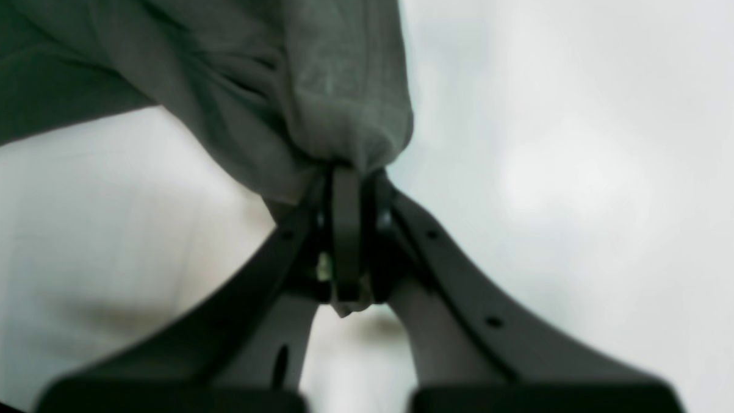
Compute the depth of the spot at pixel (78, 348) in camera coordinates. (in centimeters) 21.2
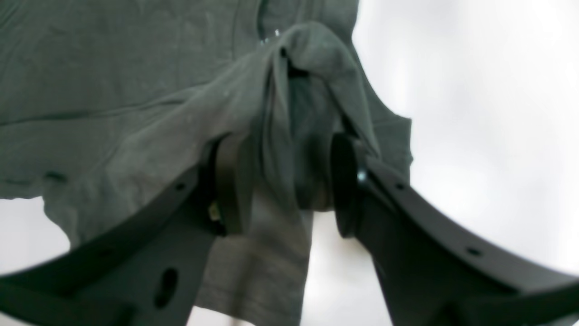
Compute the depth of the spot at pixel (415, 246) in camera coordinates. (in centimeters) 6.4
